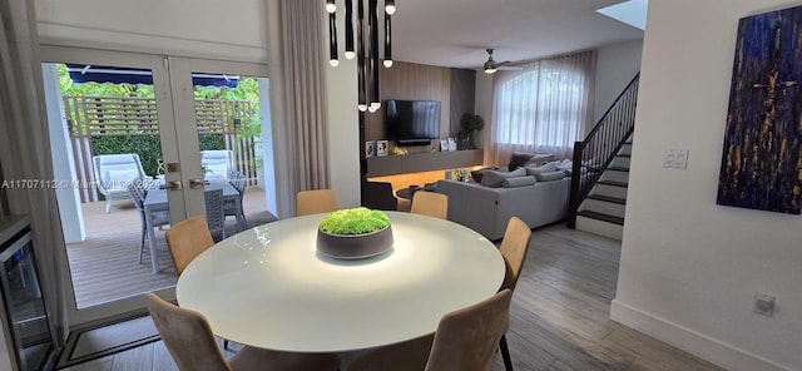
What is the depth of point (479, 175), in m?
4.936
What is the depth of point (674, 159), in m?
2.141
